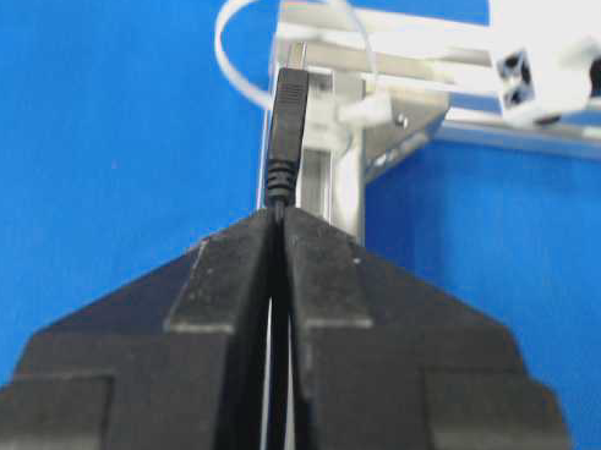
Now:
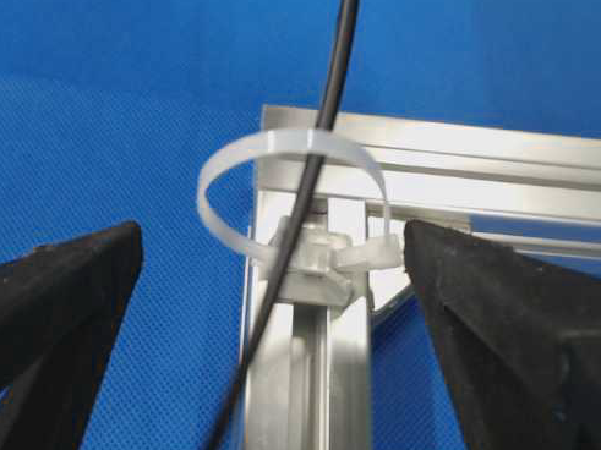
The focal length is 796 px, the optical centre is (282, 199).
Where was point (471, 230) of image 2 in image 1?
[449, 104]
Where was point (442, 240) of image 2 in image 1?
on the gripper
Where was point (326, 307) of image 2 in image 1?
[330, 153]
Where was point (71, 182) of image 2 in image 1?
[113, 64]
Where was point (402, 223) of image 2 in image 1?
[392, 96]
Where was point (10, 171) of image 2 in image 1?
[61, 53]
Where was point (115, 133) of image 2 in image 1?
[150, 27]
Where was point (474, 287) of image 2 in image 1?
on the gripper
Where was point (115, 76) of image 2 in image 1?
out of view
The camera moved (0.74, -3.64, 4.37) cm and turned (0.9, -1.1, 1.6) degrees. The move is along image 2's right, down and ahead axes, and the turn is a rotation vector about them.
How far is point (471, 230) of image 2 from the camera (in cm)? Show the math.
Same point in image 1: (449, 104)
Lens distortion: small
With the camera's turn undone = (449, 104) rotated by (-0.9, 1.1, -1.6) degrees = (462, 111)
Parallax in y = 111 - 230 = -119 px
Pixels from centre = 111 - 199 = -88 px
Depth = (focal length × move down - pixels from centre × move ahead) / parallax = (796 × (-3.64) - (-88) × 4.37) / (-119) = (-2897.44 - (-384.56)) / (-119) = -2512.88 / (-119) = 21.1 cm
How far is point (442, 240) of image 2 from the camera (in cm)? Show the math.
Same point in image 1: it moves with the camera, so can't triangulate
Depth by eye ≈ 13.4 cm
